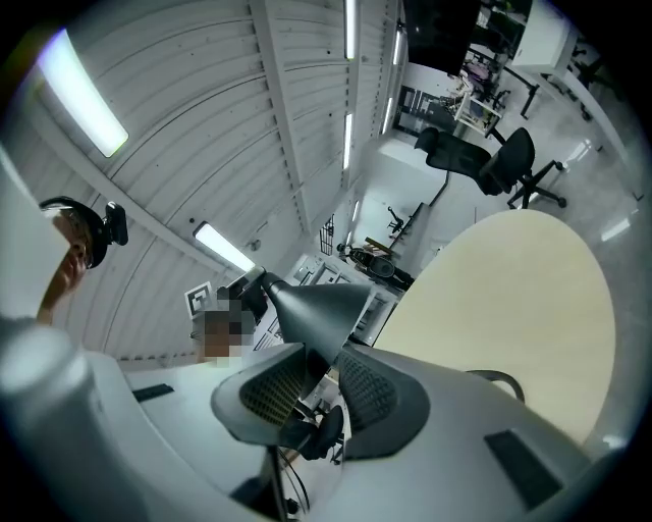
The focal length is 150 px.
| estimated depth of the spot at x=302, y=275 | 882 cm |
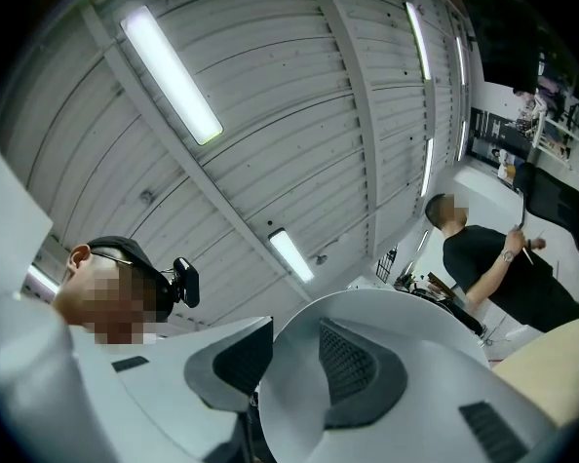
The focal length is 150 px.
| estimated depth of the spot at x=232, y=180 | 147 cm |
